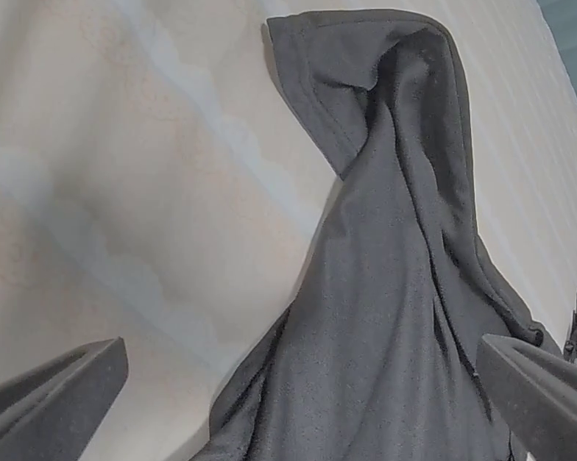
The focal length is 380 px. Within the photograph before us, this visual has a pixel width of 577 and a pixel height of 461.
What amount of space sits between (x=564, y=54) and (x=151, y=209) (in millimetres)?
1708

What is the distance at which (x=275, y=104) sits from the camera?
7.06 inches

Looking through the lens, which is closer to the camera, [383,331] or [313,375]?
[313,375]

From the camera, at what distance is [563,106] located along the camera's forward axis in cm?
77.7

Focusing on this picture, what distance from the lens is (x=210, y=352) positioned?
149mm

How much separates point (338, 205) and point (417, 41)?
0.103 metres

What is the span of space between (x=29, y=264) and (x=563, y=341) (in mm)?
672

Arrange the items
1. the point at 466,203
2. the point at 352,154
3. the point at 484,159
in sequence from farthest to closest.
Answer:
the point at 484,159, the point at 466,203, the point at 352,154

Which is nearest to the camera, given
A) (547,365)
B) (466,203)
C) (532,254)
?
(547,365)

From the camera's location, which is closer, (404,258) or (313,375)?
(313,375)

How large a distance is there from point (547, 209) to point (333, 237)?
493mm

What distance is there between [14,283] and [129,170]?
0.055m

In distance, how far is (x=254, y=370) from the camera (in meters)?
0.159

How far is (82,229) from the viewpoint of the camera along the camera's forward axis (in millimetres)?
119

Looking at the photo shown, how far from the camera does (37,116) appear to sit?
0.109 metres

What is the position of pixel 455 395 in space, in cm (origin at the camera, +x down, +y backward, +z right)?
(12.5, -26.2, 12.0)

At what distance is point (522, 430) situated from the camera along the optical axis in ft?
0.241

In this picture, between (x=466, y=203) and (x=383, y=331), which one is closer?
(x=383, y=331)

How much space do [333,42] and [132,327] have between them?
0.508 ft

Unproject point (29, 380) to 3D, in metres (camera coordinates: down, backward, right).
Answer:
(0.034, -0.071, -0.054)

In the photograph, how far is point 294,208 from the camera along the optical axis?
0.183 metres

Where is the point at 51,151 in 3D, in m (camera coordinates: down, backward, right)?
(-0.023, -0.112, -0.078)

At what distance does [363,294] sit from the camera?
0.196 m
